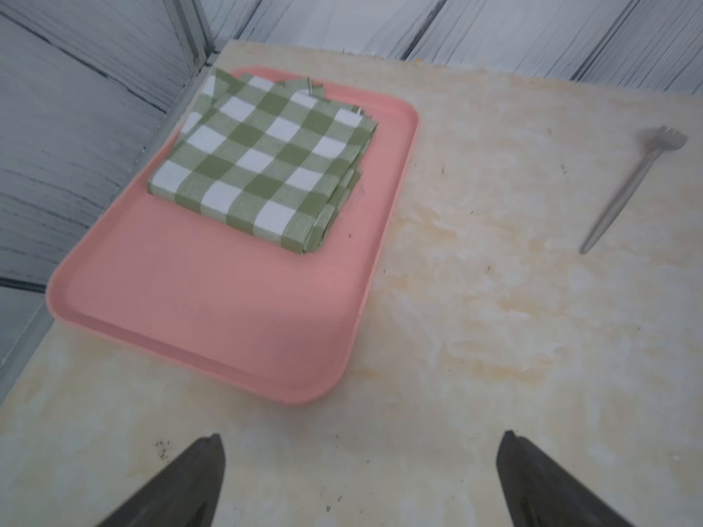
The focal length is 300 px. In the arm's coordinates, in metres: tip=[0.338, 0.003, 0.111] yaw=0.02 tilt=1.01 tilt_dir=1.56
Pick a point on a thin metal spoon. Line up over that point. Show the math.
Thin metal spoon: at (611, 214)
Spot straight below the gripper: (338, 448)
Gap right in the image ≈ 0.244 m
Gap up in the image ≈ 0.172 m
Image right, in the arm's axes = (cos(yaw), sin(yaw)) = (cos(0.02), sin(0.02)) = (1.000, 0.020)
Image up, in the arm's axes = (-sin(yaw), cos(yaw)) = (-0.020, 1.000)
Move = gap right * image right + gap up * image up = 0.244 * (1.000, 0.020) + 0.172 * (-0.020, 1.000) = (0.241, 0.177) m
New position = tip + move = (0.338, 0.003) + (0.241, 0.177) = (0.579, 0.180) m
Length of the move = sqrt(0.241^2 + 0.177^2) = 0.299 m
Lined up to begin with (within 0.02 m)? 0.299 >= 0.02, so no
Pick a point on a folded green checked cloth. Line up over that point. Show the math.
Folded green checked cloth: at (268, 159)
Spot straight below the gripper: (338, 448)
Gap right in the image ≈ -0.065 m
Gap up in the image ≈ 0.202 m
Image right, in the arm's axes = (cos(yaw), sin(yaw)) = (cos(0.02), sin(0.02)) = (1.000, 0.020)
Image up, in the arm's axes = (-sin(yaw), cos(yaw)) = (-0.020, 1.000)
Move = gap right * image right + gap up * image up = -0.065 * (1.000, 0.020) + 0.202 * (-0.020, 1.000) = (-0.069, 0.201) m
New position = tip + move = (0.338, 0.003) + (-0.069, 0.201) = (0.269, 0.204) m
Length of the move = sqrt((-0.069)^2 + 0.201^2) = 0.213 m
Lined up to begin with (within 0.02 m)? 0.213 >= 0.02, so no
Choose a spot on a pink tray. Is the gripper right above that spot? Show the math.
Pink tray: at (193, 297)
Spot straight below the gripper: (338, 448)
Gap right in the image ≈ -0.105 m
Gap up in the image ≈ 0.088 m
Image right, in the arm's axes = (cos(yaw), sin(yaw)) = (cos(0.02), sin(0.02)) = (1.000, 0.020)
Image up, in the arm's axes = (-sin(yaw), cos(yaw)) = (-0.020, 1.000)
Move = gap right * image right + gap up * image up = -0.105 * (1.000, 0.020) + 0.088 * (-0.020, 1.000) = (-0.107, 0.086) m
New position = tip + move = (0.338, 0.003) + (-0.107, 0.086) = (0.231, 0.089) m
Length of the move = sqrt((-0.107)^2 + 0.086^2) = 0.137 m
Lined up (within 0.02 m)? 0.137 >= 0.02, so no
